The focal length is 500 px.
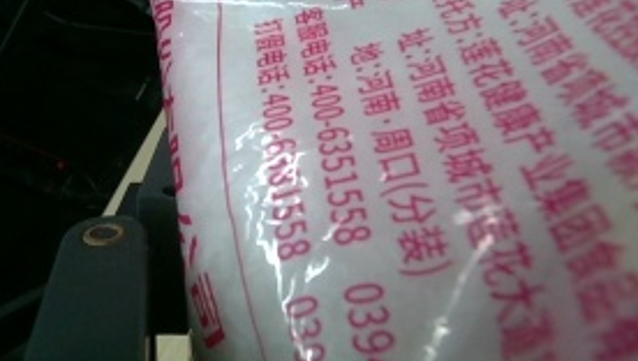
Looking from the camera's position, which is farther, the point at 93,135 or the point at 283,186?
the point at 93,135

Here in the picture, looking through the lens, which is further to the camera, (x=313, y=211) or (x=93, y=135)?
(x=93, y=135)

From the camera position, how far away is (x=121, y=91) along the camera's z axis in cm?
157.6

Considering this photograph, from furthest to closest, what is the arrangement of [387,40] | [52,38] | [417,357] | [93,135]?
[93,135]
[52,38]
[387,40]
[417,357]

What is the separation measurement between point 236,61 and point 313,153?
24 mm

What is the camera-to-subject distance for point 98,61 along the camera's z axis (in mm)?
1497

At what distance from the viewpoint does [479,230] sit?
0.211 ft

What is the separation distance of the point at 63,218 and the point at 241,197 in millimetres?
1716

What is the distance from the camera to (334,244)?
65 mm

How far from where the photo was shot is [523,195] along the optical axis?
0.217 ft

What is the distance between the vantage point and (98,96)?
5.063ft

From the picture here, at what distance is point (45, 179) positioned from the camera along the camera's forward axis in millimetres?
1552

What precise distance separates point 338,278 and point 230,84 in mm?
38

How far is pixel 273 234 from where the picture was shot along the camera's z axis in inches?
2.68

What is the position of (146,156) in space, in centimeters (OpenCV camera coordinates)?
(-18.0, -2.5, 50.6)

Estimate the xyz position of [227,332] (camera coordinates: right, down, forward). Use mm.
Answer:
(-13, 21, 69)

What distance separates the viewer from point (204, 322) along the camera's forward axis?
72 millimetres

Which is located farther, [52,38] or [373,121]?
[52,38]

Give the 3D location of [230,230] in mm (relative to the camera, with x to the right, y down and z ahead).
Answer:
(-13, 7, 71)

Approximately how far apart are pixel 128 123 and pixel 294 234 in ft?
5.625

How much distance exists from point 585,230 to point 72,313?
0.062 meters

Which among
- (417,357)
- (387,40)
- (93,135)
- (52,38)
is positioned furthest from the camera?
(93,135)

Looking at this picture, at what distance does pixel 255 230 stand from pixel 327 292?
13 millimetres
